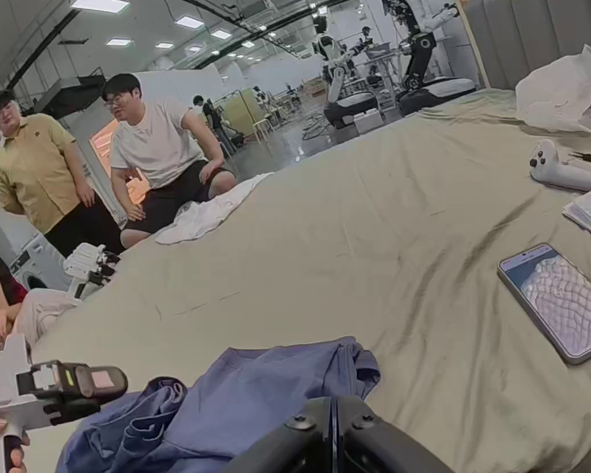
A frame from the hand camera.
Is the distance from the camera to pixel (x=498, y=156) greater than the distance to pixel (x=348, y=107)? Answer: no
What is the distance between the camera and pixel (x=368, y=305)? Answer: 0.37 metres
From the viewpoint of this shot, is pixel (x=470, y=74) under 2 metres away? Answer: no
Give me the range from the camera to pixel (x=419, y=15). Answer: 2.08 metres
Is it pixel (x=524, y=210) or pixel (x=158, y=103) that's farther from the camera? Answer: pixel (x=158, y=103)
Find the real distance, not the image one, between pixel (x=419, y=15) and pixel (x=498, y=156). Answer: 2.32 metres
